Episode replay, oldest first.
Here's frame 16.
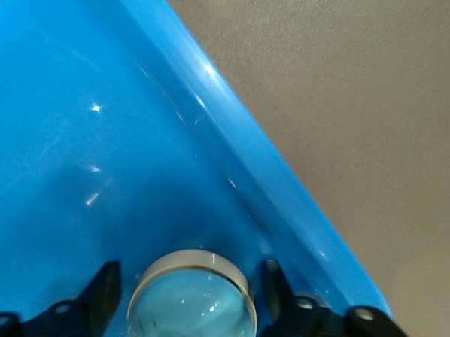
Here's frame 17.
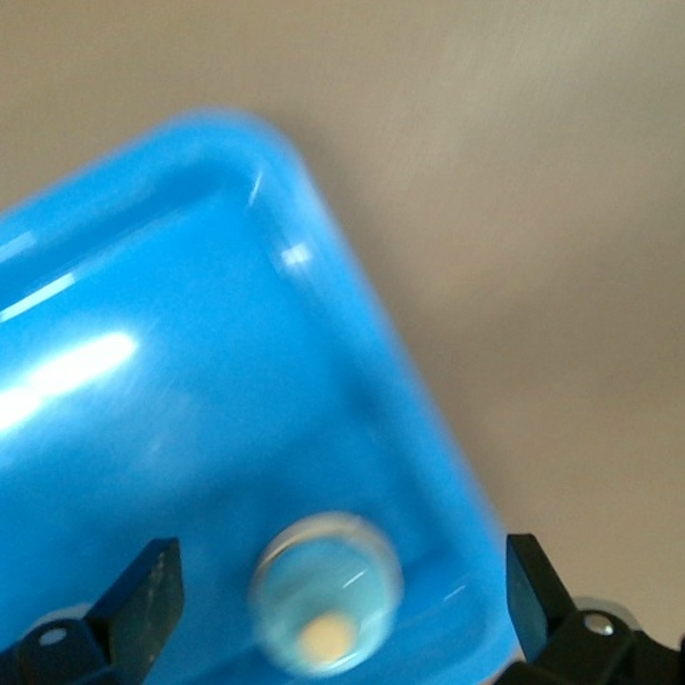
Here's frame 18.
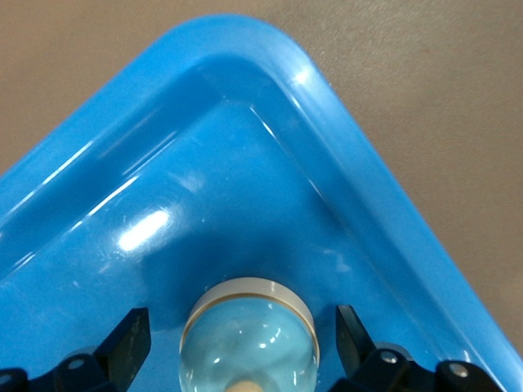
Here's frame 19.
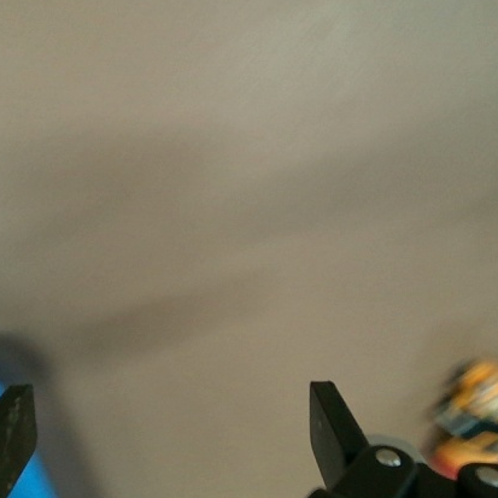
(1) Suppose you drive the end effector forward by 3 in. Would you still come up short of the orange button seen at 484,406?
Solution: Yes.
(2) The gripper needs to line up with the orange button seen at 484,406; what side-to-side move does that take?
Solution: Right 7.5 in.
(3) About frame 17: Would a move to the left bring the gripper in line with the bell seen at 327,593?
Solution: Yes.
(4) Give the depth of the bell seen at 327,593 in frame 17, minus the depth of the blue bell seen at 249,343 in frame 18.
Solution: 4.3 in.
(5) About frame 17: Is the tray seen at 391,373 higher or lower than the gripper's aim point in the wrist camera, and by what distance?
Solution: Up 1.7 in.
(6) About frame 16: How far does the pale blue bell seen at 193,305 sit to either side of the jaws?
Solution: Right 0.1 in.
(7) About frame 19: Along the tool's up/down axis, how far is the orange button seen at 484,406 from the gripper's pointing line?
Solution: Down 2.9 in.
